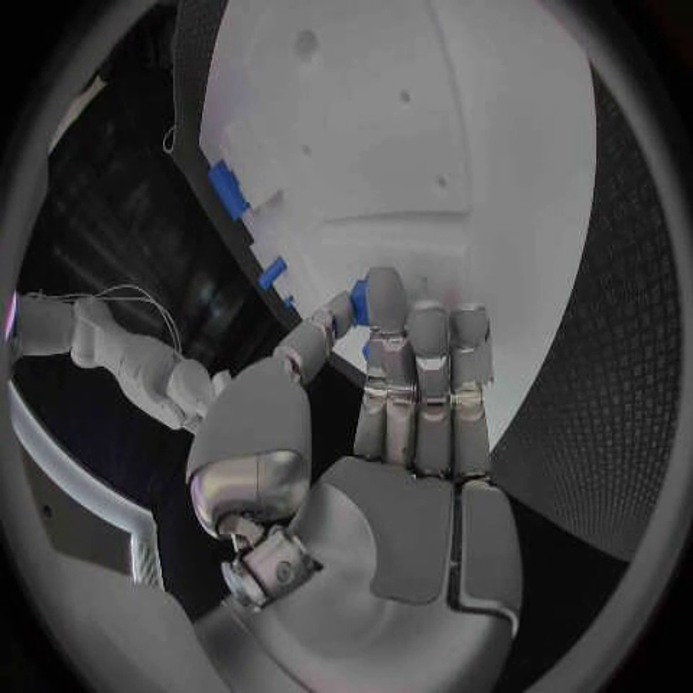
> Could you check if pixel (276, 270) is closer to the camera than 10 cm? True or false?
false
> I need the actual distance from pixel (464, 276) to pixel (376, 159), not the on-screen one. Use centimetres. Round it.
6 cm
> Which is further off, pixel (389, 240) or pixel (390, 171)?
pixel (389, 240)
